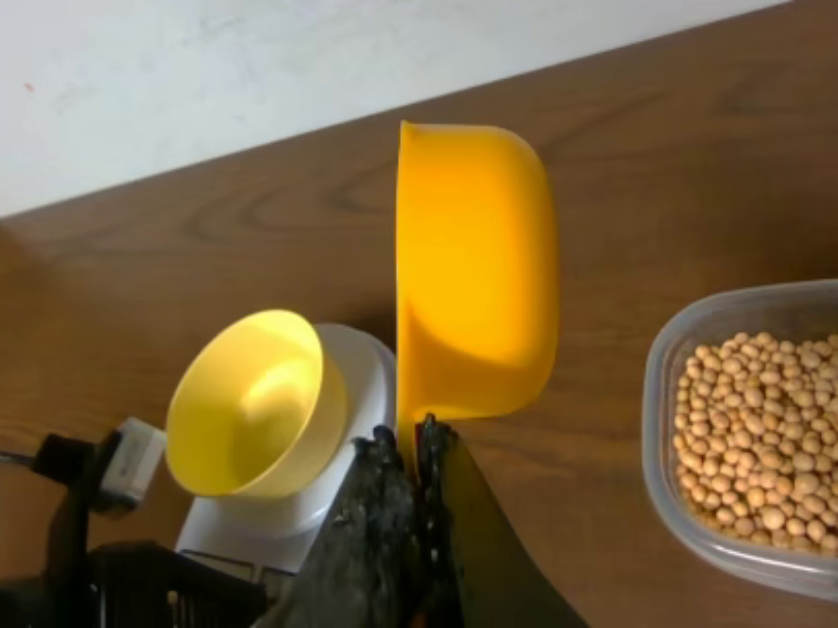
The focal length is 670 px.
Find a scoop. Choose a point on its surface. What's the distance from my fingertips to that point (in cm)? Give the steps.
Where the fingertips would meet: at (390, 499), depth ≈ 9.5 cm
Scoop: at (477, 248), depth ≈ 10.1 cm
Forward = object depth - fingertip depth = 10.1 - 9.5 = 0.6 cm
Right of the fingertips ≈ 1.3 cm
Down from the fingertips ≈ -3.5 cm
Straight-line distance = √(forward² + right² + down²) = √(0.6² + 1.3² + (-3.5)²) = 3.8 cm
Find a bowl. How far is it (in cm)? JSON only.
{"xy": [259, 407], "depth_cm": 44.1}
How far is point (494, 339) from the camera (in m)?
0.099
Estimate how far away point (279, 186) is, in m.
0.678
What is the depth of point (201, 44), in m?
0.643
